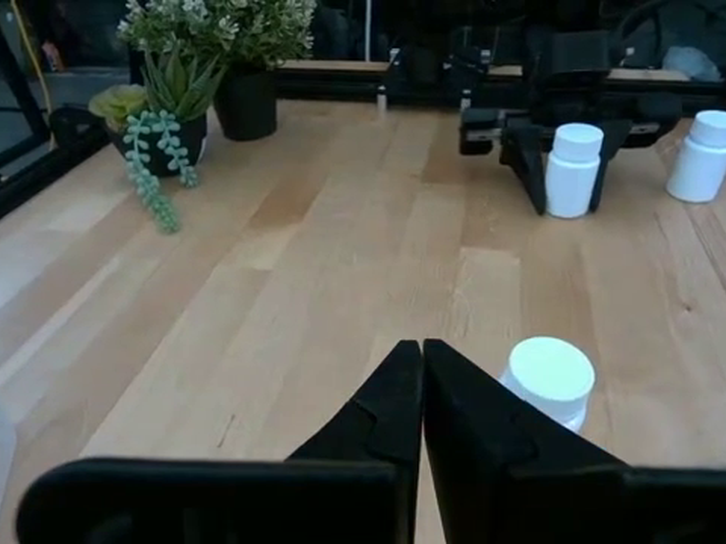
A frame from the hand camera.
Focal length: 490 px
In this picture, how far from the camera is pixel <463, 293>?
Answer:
35.6 cm from the camera.
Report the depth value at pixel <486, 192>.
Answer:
Roughly 46.8 cm from the viewpoint.
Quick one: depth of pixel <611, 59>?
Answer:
Around 39.9 cm.
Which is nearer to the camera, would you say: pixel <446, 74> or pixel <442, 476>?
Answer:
Pixel <442, 476> is in front.
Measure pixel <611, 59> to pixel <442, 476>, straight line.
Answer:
I'd say 42.3 cm.
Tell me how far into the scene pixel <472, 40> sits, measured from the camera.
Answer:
I'd estimate 60.6 cm.
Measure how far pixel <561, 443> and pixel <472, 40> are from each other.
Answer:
Roughly 63.6 cm in a straight line.
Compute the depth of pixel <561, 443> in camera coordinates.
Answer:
6.1 cm or so.
